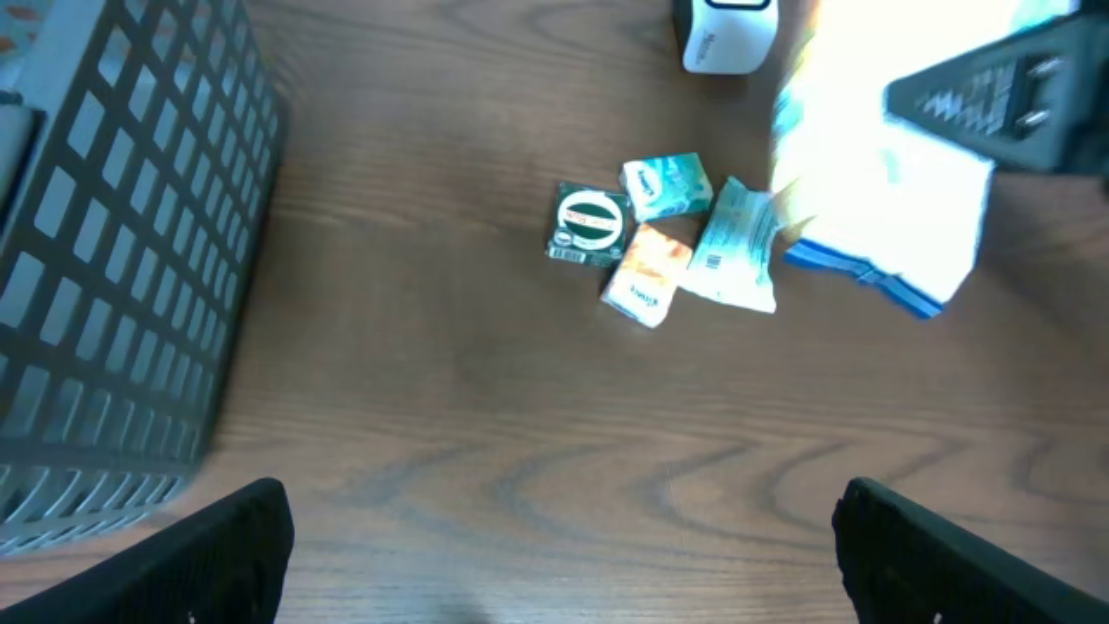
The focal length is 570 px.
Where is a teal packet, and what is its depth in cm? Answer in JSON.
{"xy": [664, 181], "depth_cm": 49.6}
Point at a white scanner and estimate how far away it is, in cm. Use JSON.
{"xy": [725, 28], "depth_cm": 53.7}
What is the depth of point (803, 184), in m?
0.255
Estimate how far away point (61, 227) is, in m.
0.212
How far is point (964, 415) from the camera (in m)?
0.492
